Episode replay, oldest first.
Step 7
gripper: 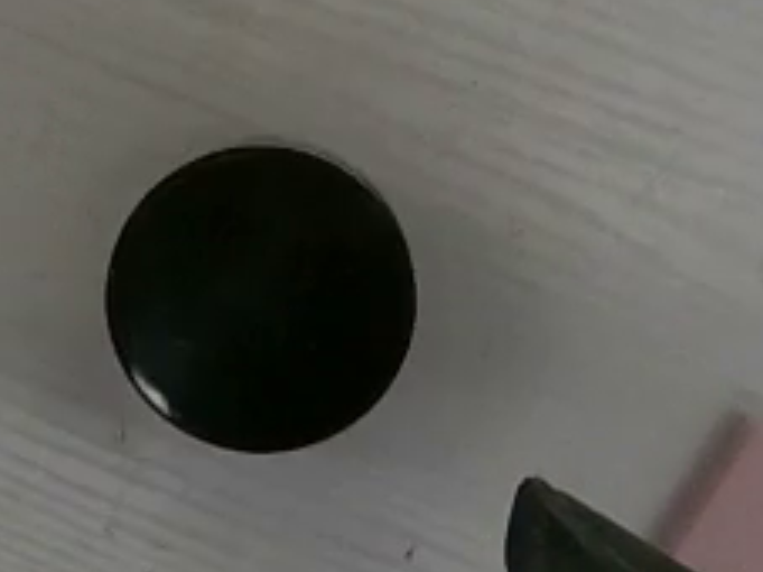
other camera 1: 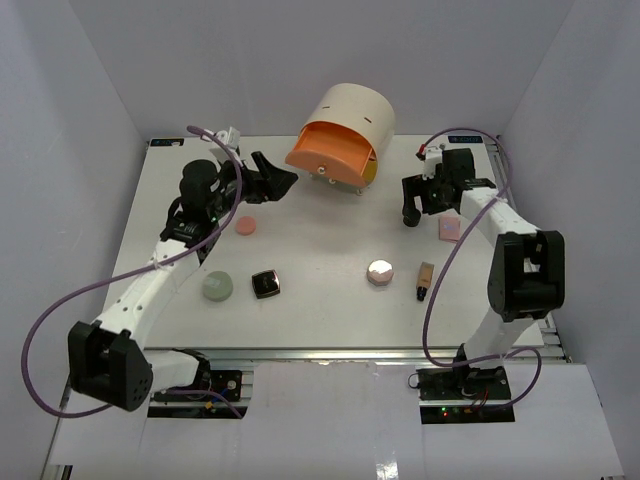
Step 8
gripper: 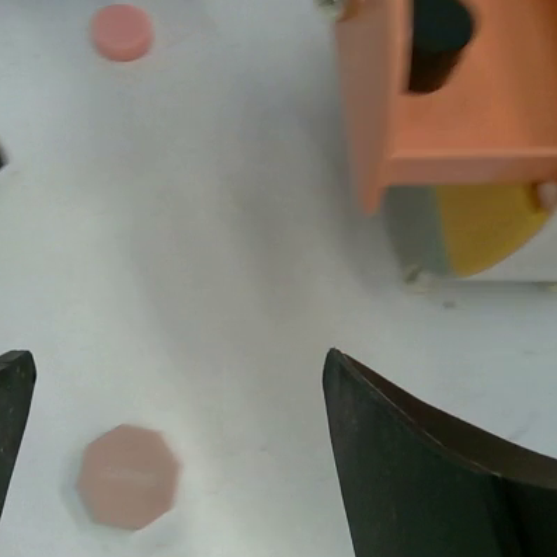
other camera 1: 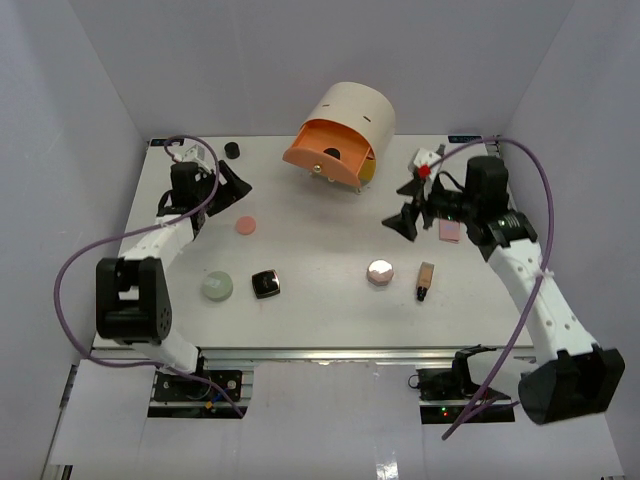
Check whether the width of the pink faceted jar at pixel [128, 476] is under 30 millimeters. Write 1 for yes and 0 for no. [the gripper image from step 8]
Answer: 0
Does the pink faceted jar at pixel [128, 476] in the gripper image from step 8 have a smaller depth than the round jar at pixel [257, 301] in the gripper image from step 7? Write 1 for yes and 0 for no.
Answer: 0
